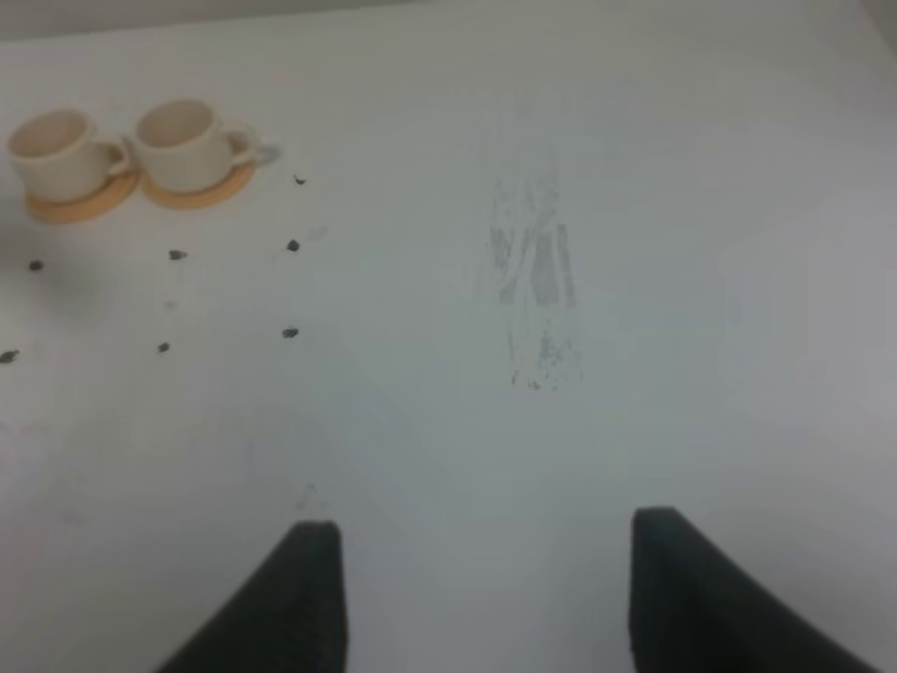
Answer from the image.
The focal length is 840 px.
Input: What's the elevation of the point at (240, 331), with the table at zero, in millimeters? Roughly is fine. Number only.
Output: 0
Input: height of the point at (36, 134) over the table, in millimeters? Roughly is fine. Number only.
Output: 38
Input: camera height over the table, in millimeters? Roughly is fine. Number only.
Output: 347
